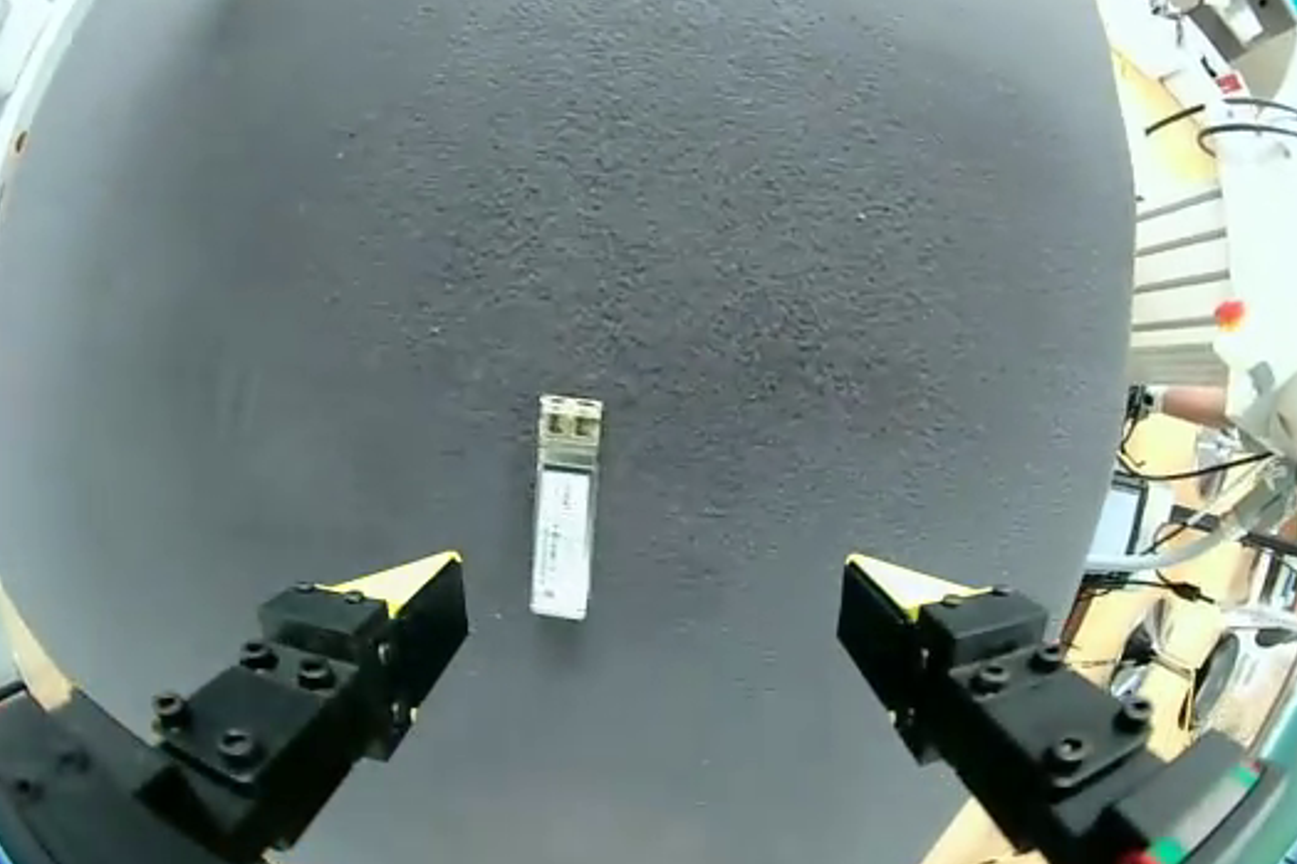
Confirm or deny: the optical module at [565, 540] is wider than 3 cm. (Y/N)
N
